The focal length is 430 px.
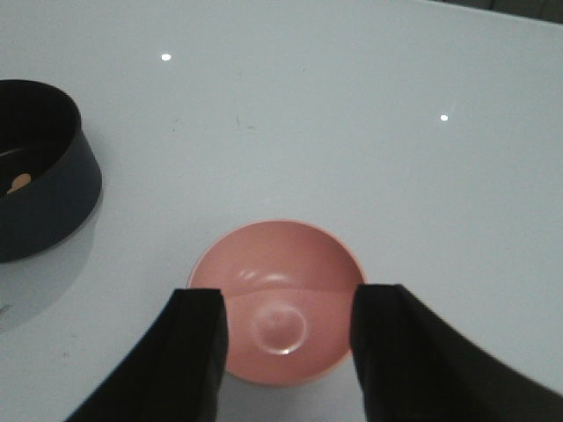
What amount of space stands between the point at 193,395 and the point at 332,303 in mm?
298

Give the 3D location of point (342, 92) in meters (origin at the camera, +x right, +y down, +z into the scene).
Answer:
(0.085, -0.144, 0.577)

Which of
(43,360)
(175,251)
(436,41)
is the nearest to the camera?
(43,360)

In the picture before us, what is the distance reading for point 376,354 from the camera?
0.295 feet

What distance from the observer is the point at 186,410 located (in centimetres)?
7.0

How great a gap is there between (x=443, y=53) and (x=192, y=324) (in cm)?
65.2

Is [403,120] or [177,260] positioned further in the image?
[403,120]

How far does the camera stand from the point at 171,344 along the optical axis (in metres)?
0.088

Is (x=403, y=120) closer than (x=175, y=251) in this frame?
No

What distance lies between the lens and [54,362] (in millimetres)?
342

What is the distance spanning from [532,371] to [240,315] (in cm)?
23.3

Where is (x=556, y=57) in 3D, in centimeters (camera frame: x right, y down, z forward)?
(40.5, -20.9, 63.6)

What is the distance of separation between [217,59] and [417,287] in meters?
0.424

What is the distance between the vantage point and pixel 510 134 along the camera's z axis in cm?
52.7

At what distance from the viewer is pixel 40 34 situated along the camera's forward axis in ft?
2.171

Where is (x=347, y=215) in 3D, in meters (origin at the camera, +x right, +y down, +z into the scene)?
(0.071, 0.015, 0.441)

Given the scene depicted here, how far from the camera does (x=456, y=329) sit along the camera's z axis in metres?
0.364

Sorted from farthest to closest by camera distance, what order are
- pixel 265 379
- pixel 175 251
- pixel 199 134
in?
pixel 199 134
pixel 175 251
pixel 265 379

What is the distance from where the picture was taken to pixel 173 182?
1.535 feet

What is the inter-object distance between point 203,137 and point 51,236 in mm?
198

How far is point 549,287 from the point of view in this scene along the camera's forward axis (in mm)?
391

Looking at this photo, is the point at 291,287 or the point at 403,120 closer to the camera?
the point at 291,287

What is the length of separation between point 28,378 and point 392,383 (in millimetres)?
346
